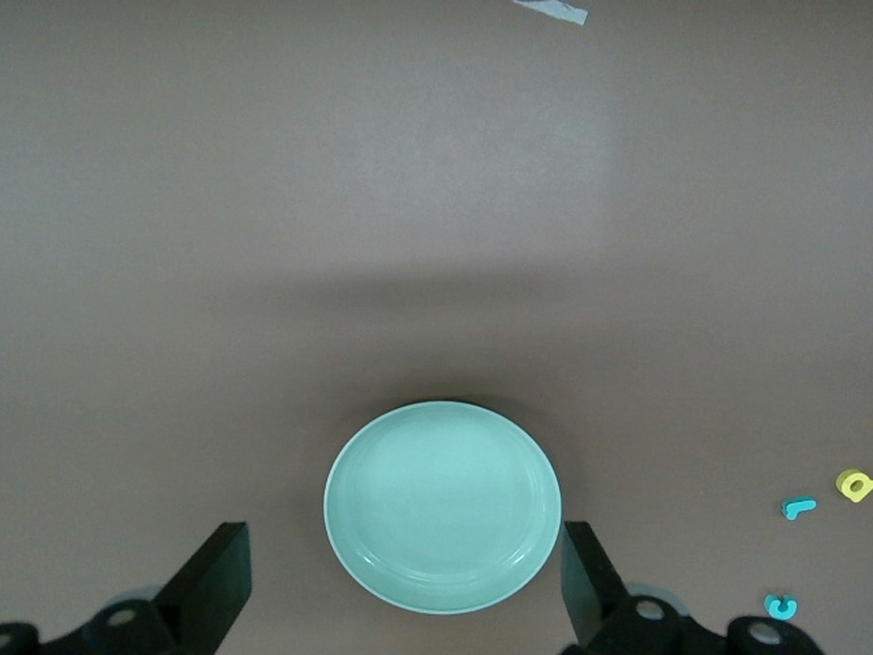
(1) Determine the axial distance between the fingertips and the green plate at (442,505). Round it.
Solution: 29 cm or so.
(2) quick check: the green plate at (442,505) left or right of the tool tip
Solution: Right for the green plate at (442,505).
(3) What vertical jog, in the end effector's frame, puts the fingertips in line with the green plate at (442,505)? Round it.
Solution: Move 11 cm down.
